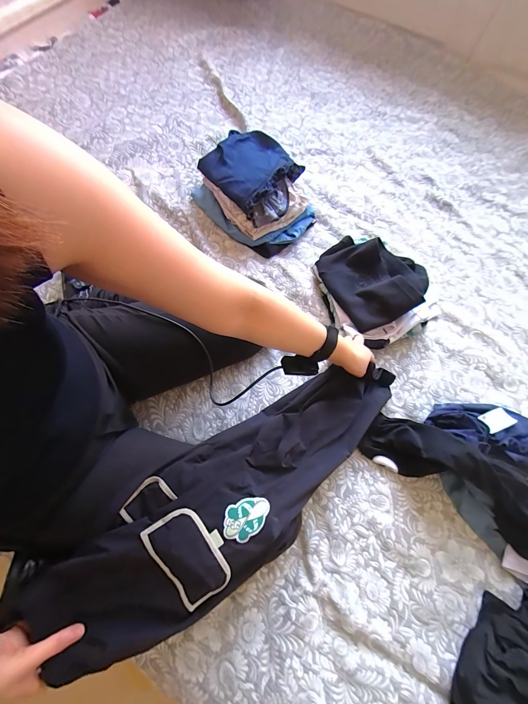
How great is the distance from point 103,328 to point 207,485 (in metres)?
0.313

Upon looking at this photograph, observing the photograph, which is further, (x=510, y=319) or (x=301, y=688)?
(x=510, y=319)

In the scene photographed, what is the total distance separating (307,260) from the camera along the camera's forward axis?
69.7 centimetres

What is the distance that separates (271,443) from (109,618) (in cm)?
31.1

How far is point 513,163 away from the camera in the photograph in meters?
0.810

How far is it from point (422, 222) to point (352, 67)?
654 millimetres

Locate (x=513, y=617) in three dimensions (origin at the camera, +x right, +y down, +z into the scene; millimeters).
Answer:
(390, 415, 435)

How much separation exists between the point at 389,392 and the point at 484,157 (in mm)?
799

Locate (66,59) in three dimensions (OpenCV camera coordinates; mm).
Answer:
(-606, -897, 855)

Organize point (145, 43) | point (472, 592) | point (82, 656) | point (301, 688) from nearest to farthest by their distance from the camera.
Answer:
1. point (82, 656)
2. point (301, 688)
3. point (472, 592)
4. point (145, 43)

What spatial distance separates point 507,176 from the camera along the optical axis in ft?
2.623

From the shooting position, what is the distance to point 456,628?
0.457 meters

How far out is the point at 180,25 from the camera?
0.965 metres

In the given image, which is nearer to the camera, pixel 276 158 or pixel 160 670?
pixel 160 670

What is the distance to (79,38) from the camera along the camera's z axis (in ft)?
2.896

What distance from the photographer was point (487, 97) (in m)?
0.872

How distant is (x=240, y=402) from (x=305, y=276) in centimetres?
33.6

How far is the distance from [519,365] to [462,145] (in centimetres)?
67.8

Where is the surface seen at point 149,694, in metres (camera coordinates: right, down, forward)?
(-0.428, 1.281, 1.042)

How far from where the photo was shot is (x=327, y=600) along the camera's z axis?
0.463m

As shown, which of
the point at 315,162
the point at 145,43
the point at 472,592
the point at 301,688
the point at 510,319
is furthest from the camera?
the point at 145,43

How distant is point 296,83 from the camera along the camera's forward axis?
2.959 ft

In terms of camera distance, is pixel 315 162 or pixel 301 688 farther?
pixel 315 162
